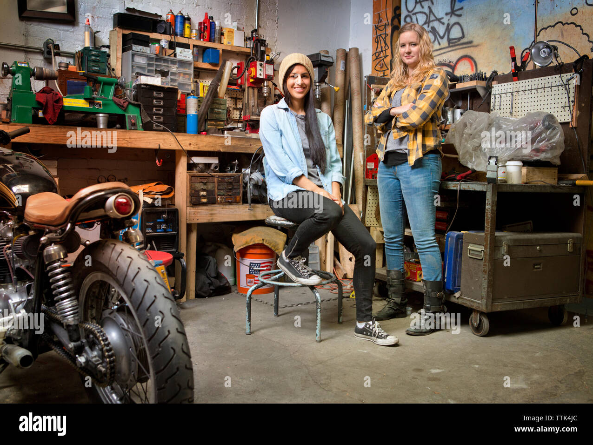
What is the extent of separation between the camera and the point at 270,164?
8.81 ft

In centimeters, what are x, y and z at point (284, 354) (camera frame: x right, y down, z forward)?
(-6, 65, 239)

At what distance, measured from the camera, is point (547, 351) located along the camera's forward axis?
8.20ft

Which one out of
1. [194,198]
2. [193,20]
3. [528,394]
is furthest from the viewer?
[193,20]

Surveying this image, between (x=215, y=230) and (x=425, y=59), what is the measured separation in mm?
2385

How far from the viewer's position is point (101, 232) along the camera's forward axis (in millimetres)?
1635

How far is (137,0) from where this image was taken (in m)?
3.99

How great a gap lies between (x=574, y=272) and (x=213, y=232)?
2816 mm

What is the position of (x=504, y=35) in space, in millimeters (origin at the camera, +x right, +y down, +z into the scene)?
(1612, -1445, 3756)

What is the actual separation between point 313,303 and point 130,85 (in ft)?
6.63

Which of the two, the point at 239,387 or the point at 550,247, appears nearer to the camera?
the point at 239,387

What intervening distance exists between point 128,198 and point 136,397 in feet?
2.11

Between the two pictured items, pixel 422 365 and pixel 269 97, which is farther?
pixel 269 97

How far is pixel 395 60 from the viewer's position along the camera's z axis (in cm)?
291

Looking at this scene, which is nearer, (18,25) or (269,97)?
(18,25)

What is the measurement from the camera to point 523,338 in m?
2.70

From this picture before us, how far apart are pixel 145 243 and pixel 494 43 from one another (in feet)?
10.0

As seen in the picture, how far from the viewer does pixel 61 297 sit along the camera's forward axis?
1498 mm

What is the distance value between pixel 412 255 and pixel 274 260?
1005 mm

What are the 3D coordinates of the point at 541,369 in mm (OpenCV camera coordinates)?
(1134, 683, 2250)

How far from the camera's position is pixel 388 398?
6.32 ft

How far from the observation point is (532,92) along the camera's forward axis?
3147 mm

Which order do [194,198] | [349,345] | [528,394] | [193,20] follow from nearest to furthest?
[528,394] → [349,345] → [194,198] → [193,20]
